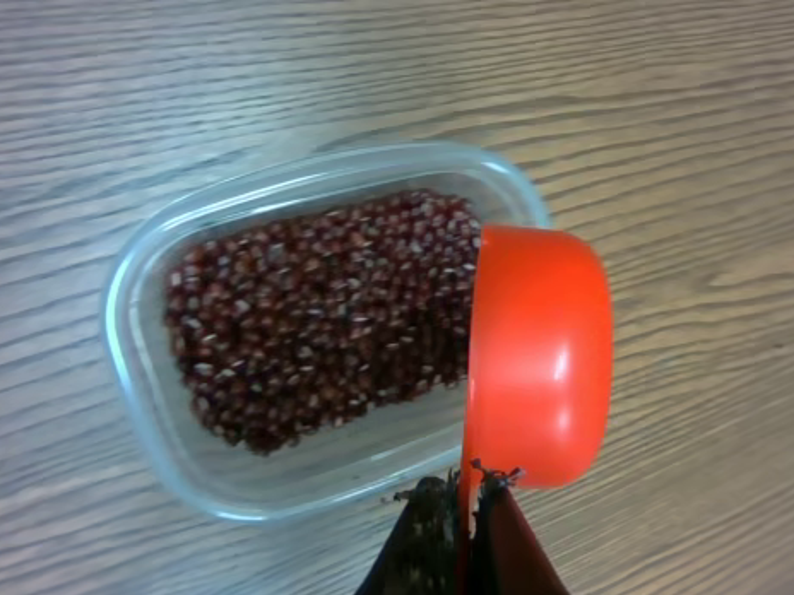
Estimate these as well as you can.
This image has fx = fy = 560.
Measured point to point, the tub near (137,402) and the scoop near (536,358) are 13.5 cm apart.
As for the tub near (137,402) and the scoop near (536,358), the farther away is the tub.
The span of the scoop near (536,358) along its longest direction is 5.5 cm.
